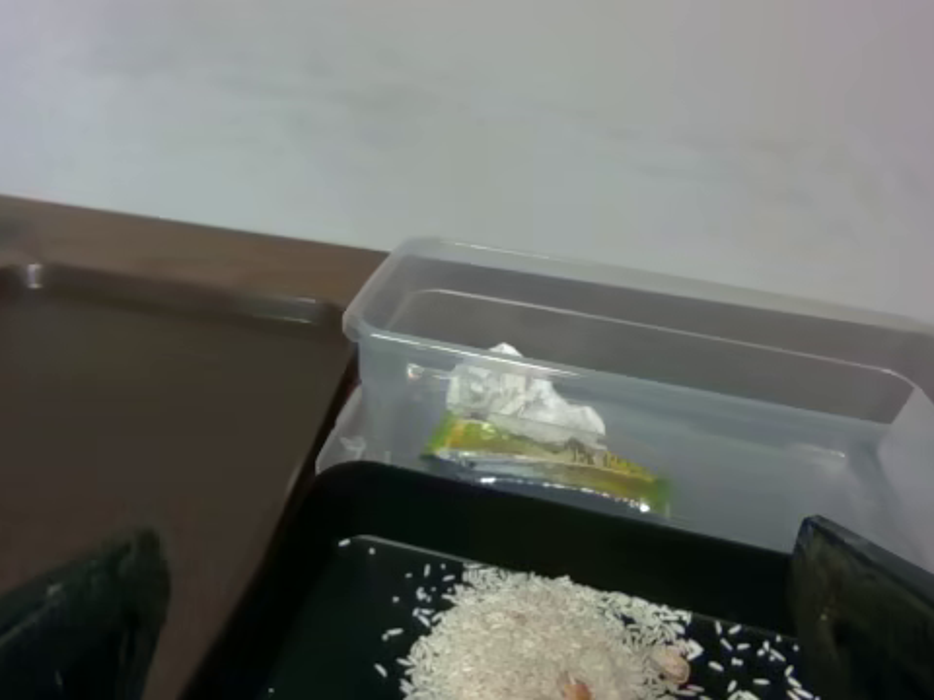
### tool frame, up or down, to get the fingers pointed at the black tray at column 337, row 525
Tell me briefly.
Move the gripper down.

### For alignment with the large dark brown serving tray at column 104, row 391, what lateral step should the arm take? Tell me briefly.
Just about 22.7 cm left.

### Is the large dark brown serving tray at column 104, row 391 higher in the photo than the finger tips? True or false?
True.

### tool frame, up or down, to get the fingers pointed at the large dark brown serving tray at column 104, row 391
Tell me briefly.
You'd move down.

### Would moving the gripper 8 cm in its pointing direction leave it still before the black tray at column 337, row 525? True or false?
True.

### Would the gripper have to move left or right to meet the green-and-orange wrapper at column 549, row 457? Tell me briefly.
For the green-and-orange wrapper at column 549, row 457, it's right.

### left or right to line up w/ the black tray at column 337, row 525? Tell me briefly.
Easy: left.

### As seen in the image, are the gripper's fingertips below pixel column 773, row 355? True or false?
True.

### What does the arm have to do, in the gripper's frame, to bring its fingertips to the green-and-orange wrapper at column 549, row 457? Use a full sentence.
It's 4.4 cm right, 12.4 cm down and 21.4 cm forward in the gripper's frame.

